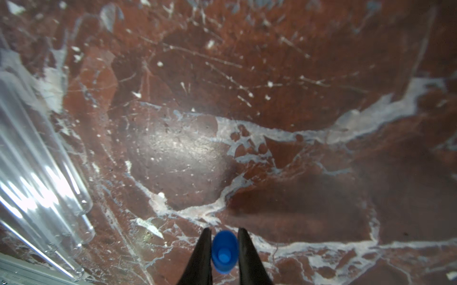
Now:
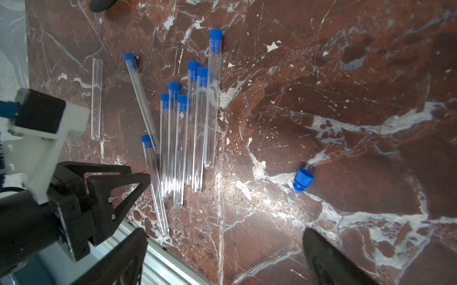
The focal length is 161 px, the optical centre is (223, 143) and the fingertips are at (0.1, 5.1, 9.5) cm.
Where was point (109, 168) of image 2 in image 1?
out of view
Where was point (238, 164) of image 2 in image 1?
[127, 198]
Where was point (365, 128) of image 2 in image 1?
[304, 136]
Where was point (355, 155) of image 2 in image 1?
[289, 178]
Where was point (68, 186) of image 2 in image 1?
out of view
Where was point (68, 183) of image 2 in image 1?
out of view
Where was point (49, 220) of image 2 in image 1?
out of view
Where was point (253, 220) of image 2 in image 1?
[174, 256]
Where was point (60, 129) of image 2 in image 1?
out of view
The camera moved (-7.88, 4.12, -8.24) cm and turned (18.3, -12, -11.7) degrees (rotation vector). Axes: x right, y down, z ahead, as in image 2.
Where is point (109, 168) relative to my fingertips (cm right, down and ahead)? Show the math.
In image 1: out of view, so can't triangulate
Estimated depth ≈ 23.0 cm
Right of the camera ≈ -16.3 cm
Down from the camera ≈ 3.4 cm
Offset = (right, down, depth) − fingertips = (-16.3, 3.4, 23.0) − (0.1, 5.1, 9.5) = (-16.4, -1.7, 13.5) cm
Would the fingertips close on that exact spot? no
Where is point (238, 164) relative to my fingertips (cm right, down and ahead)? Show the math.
In image 1: (127, 198)
Lens distortion: small
With the camera's turn undone = (127, 198) rotated by (-18.3, 12, 11.7) degrees = (143, 234)
Disparity in x = 143 − 238 = -95 px
Pixels from centre = 143 − 223 = -80 px
Depth = (focal length × move right − pixels from centre × move ahead) ÷ disparity = (161 × (-7.88) − (-80) × (-8.24)) ÷ (-95) = (-1268.68 − 659.2) ÷ (-95) = -1927.88 ÷ (-95) = 20.3 cm
Right of the camera = (x − centre x) × depth ÷ focal length = (238 − 223) × 20.3 ÷ 161 = 1.9 cm
Down from the camera = (y − centre y) × depth ÷ focal length = (164 − 143) × 20.3 ÷ 161 = 2.6 cm
Offset = (right, down, depth) − fingertips = (1.9, 2.6, 20.3) − (0.1, 5.1, 9.5) = (1.8, -2.5, 10.8) cm
Would the fingertips close on that exact spot? no
